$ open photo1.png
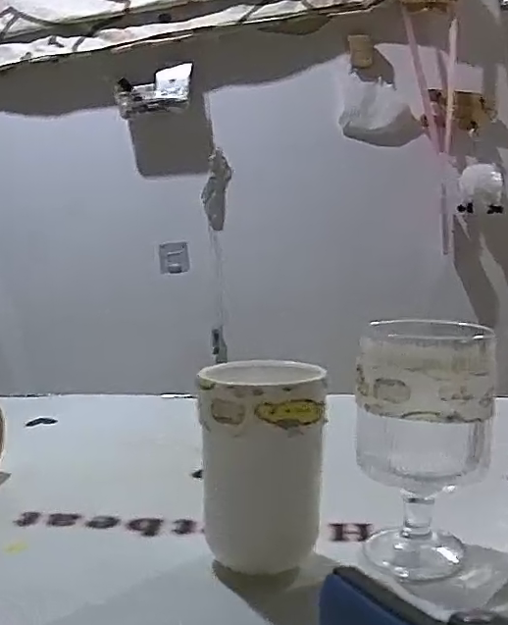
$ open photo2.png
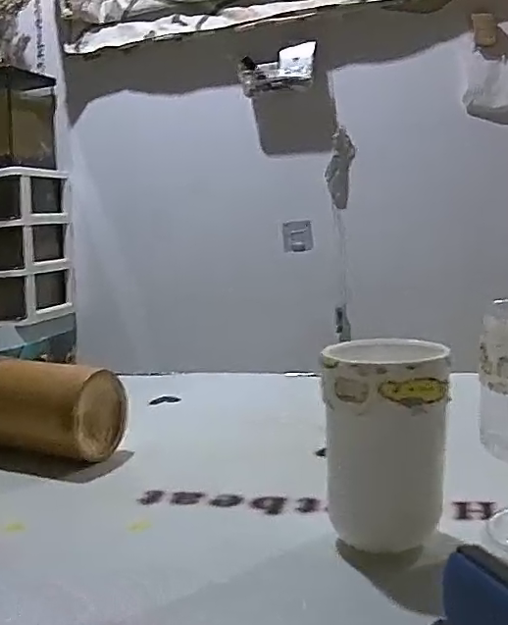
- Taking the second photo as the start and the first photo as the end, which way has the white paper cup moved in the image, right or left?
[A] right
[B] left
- B
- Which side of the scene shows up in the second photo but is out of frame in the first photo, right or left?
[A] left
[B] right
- A
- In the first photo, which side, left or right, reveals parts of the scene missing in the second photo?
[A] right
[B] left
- A
